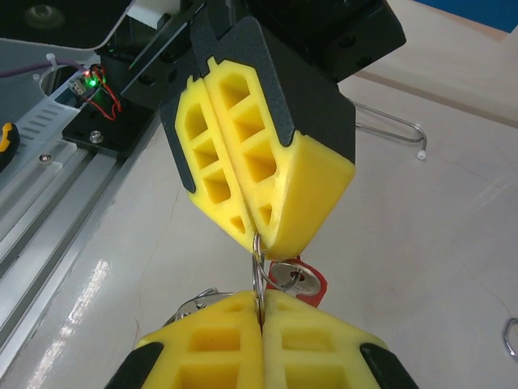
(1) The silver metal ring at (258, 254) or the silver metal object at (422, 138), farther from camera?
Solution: silver metal object
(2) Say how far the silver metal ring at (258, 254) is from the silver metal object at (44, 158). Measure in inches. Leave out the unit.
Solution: 11.7
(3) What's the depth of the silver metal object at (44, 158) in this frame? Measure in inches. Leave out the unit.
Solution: 11.9
